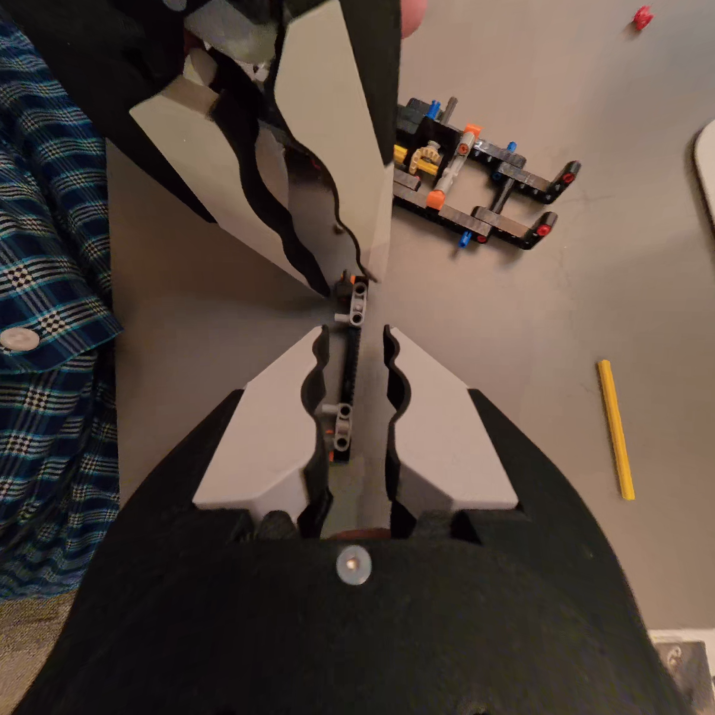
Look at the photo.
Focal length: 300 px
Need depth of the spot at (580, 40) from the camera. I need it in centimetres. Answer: 18.8 centimetres
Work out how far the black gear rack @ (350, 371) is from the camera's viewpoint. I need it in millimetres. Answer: 164 millimetres
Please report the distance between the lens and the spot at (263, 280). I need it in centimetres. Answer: 17.9 centimetres
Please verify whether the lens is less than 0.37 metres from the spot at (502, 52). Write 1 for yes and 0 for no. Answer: 1
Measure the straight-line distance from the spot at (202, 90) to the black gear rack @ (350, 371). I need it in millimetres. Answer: 123 millimetres
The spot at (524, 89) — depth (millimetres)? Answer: 186 millimetres
